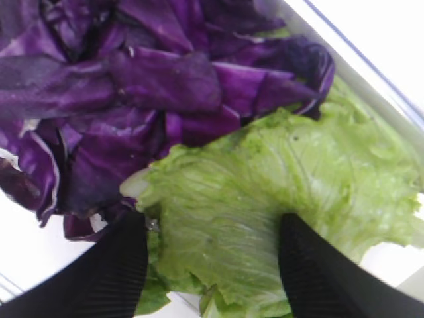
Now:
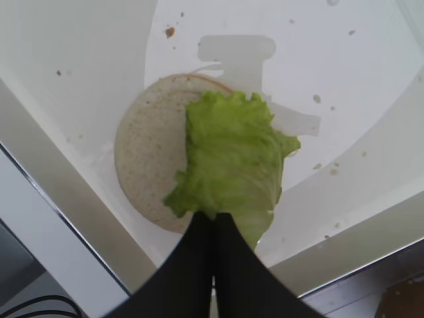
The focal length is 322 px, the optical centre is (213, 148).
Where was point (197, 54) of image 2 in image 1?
out of view
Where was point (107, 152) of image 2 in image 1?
out of view
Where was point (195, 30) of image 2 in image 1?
out of view
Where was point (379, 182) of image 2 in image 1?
out of view
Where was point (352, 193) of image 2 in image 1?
out of view
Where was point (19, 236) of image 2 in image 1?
out of view
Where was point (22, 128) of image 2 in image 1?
out of view
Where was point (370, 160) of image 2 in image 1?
out of view
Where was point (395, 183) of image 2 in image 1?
out of view
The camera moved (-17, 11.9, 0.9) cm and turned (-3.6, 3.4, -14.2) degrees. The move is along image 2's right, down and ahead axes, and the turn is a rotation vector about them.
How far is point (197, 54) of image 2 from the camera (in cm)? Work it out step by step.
Same point in image 1: out of view, so can't triangulate
Depth by eye ≈ 17.3 cm
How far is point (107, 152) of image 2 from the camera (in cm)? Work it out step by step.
Same point in image 1: out of view, so can't triangulate
Depth by eye ≈ 19.4 cm
